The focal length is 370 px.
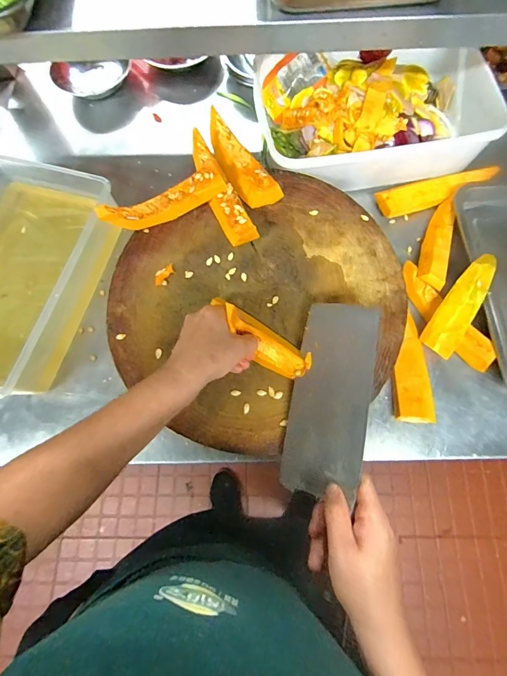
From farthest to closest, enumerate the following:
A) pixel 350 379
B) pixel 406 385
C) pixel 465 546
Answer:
pixel 465 546, pixel 406 385, pixel 350 379

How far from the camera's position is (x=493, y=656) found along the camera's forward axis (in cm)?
124.5

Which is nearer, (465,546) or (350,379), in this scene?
(350,379)

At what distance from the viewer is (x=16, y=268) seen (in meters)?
0.609

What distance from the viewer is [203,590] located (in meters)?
0.321

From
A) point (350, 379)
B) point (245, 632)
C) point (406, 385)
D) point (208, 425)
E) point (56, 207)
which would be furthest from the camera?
point (56, 207)

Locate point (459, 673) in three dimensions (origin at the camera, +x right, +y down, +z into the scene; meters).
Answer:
(0.618, 0.979, 1.234)

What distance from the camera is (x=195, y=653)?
0.785ft

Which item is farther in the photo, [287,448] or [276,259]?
[276,259]

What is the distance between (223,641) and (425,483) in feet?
4.032

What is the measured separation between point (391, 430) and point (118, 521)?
3.793 feet

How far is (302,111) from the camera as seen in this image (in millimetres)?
603

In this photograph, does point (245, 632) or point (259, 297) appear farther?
point (259, 297)

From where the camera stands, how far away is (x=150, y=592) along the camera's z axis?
292 mm

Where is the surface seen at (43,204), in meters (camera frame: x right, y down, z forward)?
(-0.381, -0.247, 0.649)

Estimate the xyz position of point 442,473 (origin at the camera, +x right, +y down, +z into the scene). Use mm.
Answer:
(643, 441, 1298)

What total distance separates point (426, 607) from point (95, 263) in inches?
54.84

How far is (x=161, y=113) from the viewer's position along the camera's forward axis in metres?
0.694

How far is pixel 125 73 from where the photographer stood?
2.236ft

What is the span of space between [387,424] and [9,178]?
0.730 metres

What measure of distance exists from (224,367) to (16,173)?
1.715 ft

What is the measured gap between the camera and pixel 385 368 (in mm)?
466

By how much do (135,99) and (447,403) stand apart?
2.772 ft
